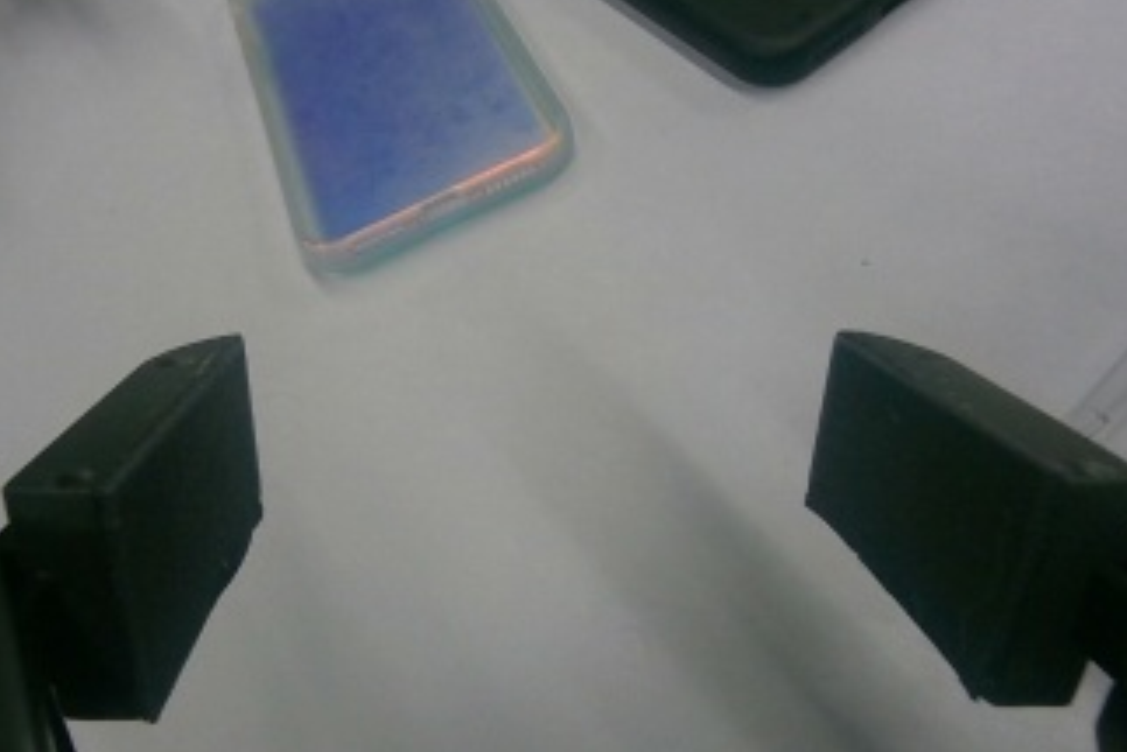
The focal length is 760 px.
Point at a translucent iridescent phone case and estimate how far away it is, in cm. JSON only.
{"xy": [418, 127], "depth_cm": 20.8}
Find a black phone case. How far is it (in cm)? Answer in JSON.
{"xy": [768, 22], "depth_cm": 17.9}
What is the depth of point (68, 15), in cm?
29.5
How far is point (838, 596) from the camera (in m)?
0.13
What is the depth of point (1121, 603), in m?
0.07
